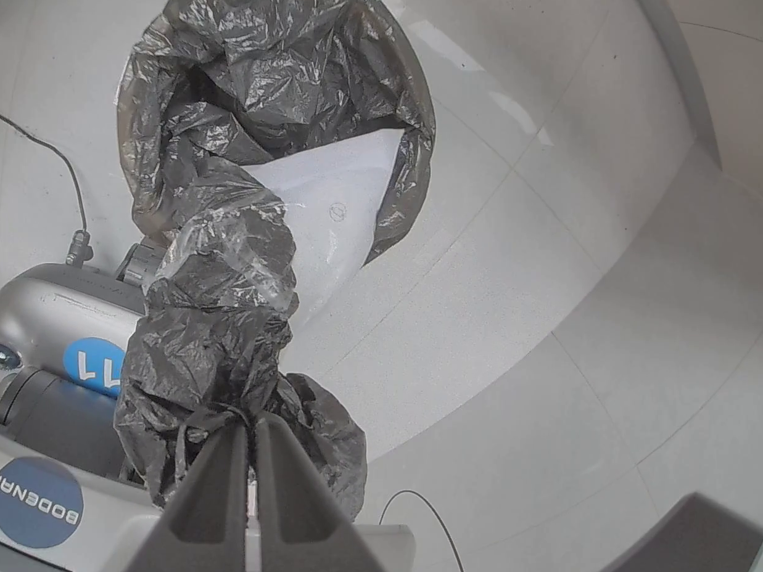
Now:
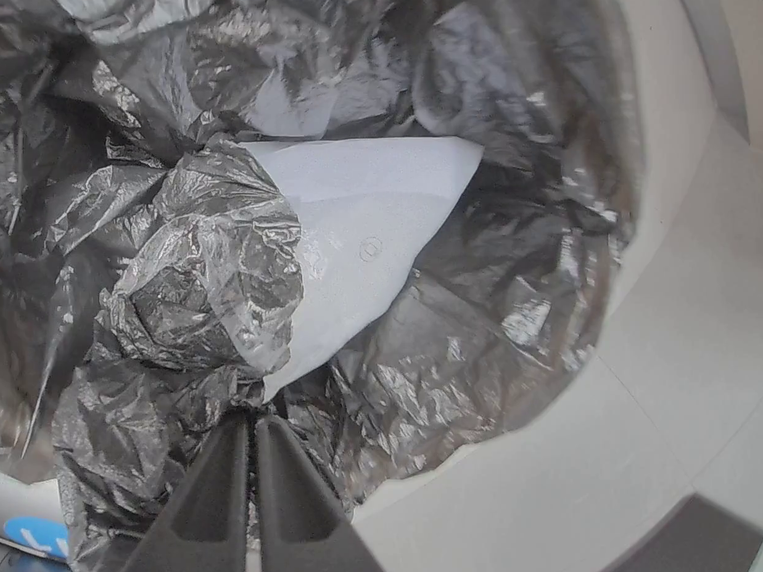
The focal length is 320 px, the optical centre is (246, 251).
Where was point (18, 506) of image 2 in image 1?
[83, 331]
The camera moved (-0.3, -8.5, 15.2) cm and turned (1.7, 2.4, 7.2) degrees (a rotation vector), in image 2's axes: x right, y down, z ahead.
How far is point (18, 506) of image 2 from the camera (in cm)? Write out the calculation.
Same point in image 1: (83, 331)
Lens distortion: too large to triangulate
Depth by eye ~ 18.7 cm
